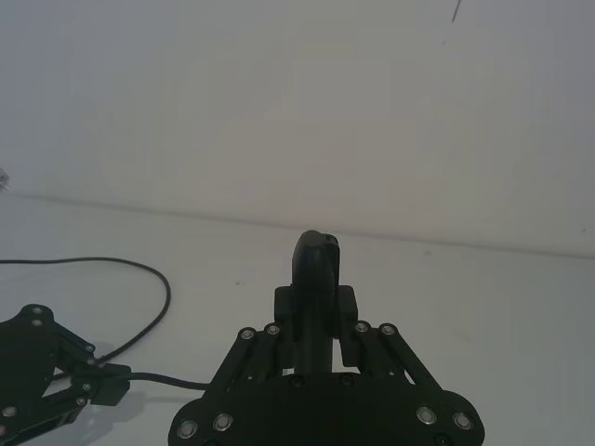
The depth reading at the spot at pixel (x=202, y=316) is 0.35 meters.
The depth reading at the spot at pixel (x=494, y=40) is 0.40 meters.
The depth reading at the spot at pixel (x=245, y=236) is 0.47 meters.
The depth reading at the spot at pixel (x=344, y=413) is 0.10 meters.
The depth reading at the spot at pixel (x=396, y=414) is 0.10 meters.
